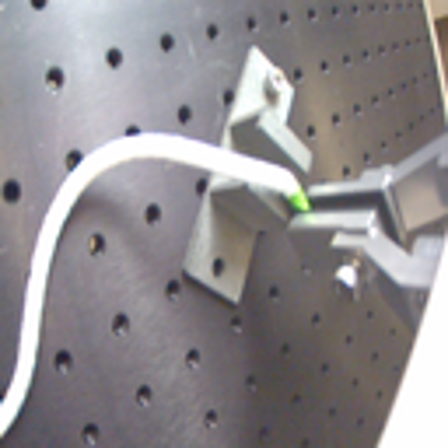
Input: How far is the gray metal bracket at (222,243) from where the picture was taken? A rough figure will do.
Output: 16 centimetres.
